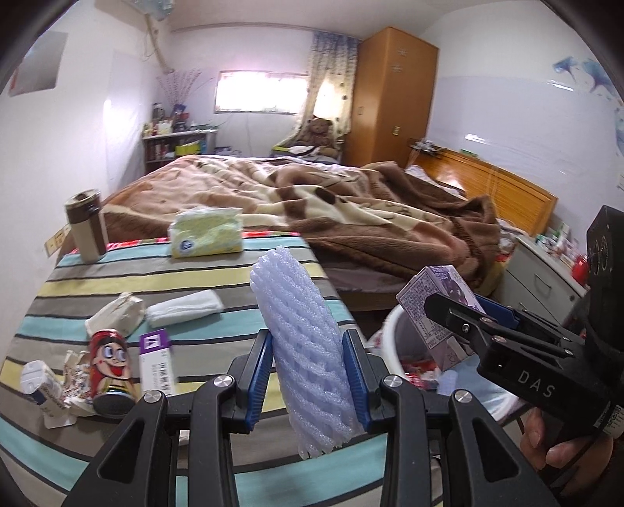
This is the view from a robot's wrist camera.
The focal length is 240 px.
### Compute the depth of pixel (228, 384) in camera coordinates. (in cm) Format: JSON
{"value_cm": 7.1}

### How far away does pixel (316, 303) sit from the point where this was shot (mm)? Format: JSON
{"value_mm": 117}

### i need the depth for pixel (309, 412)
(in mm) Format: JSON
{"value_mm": 83}

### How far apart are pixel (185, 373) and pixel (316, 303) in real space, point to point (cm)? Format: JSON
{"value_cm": 19.3}

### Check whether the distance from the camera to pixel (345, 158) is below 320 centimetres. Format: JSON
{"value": true}

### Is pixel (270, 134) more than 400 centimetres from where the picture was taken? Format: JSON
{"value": false}

